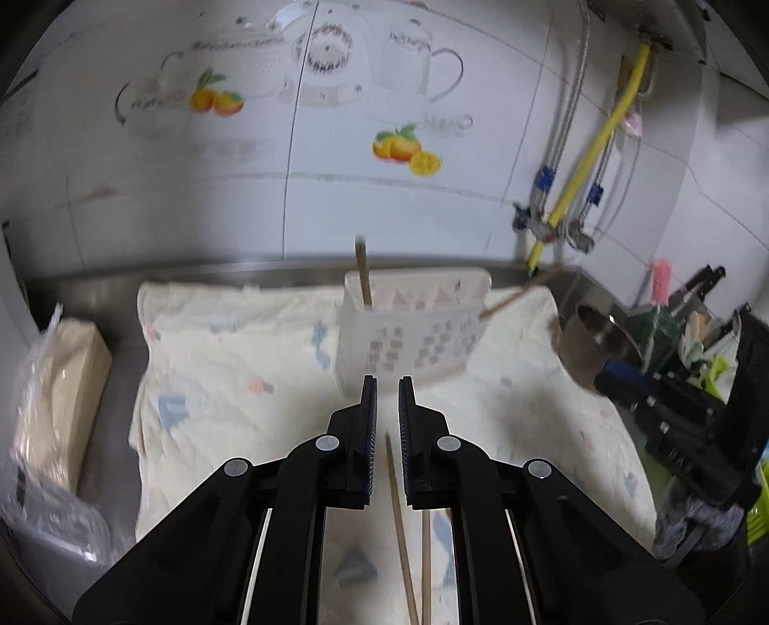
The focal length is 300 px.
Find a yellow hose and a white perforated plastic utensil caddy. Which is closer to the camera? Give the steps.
Yellow hose: at (564, 198), depth: about 44.2 cm
White perforated plastic utensil caddy: at (420, 328), depth: about 31.1 cm
Depths: 31.1 < 44.2
Closer to the camera: white perforated plastic utensil caddy
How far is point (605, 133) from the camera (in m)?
0.315
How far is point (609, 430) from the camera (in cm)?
37.0
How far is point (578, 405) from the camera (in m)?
0.408
